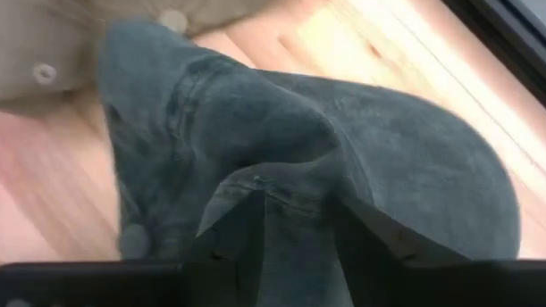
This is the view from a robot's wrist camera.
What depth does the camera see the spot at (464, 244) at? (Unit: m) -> roughly 0.140 meters
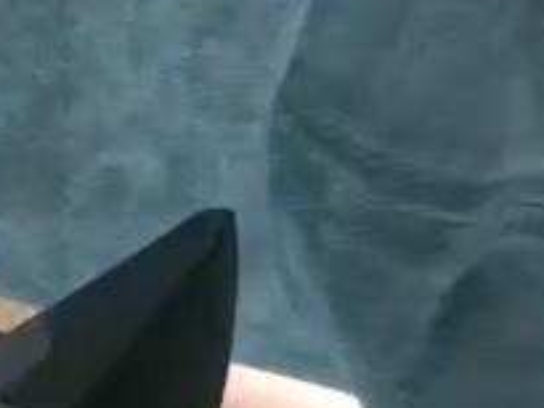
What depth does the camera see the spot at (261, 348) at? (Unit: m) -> roughly 0.170 meters
